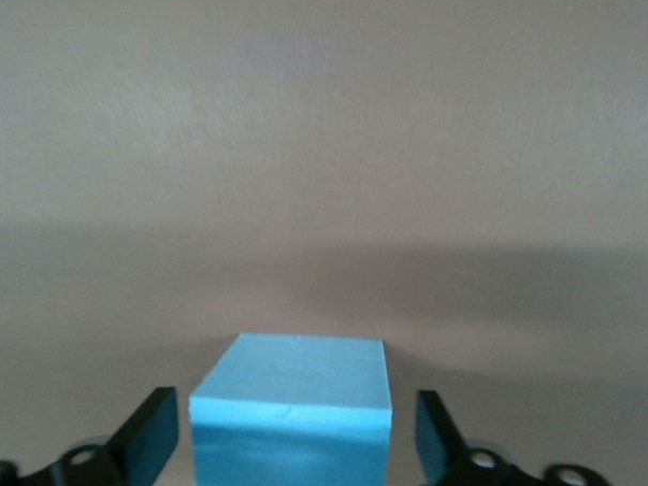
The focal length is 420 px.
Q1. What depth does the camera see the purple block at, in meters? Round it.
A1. Not in the image.

